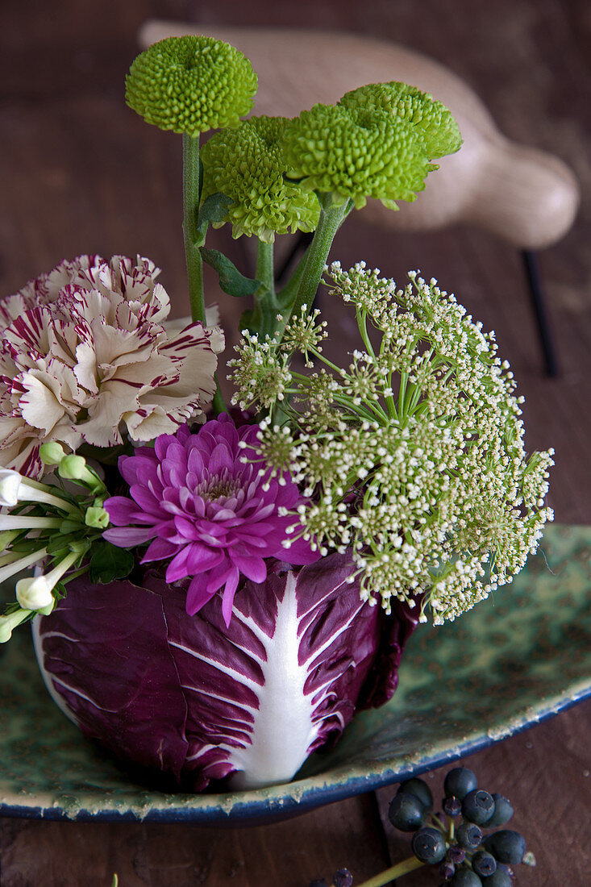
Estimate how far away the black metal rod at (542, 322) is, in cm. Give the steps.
Edges: (526, 249), (553, 378)
True span ≈ 6.0 cm
Span in pixels = √((553 - 526)² + (378 - 249)²) = 132 px
Focal length ≈ 2280 px
Distance from the camera = focal length × true span / span in pixels = 2280 × 6.0 / 132 = 103.6 cm
